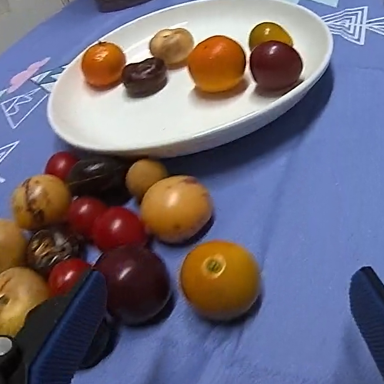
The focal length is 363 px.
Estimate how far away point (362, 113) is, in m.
0.250
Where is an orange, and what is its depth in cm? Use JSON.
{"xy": [221, 279], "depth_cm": 14.8}
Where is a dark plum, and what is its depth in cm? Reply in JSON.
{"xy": [134, 282], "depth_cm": 15.9}
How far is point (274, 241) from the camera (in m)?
0.193
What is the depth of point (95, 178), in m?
0.215
